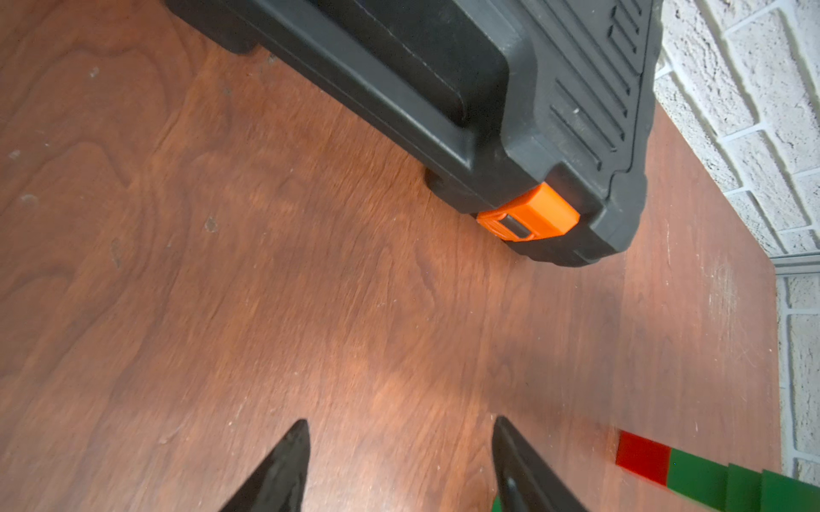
Prompt: How far are you from the orange latch? Measure from the fingertips.
Response: about 132 millimetres

Prompt: Along the gripper frame's vertical axis, how far is the green lego brick at (x=698, y=477) from where the gripper points?
Response: down: 159 millimetres

Prompt: Does the end effector need a leftward or rightward shift to align with the green lego brick at (x=698, y=477)?
Response: right

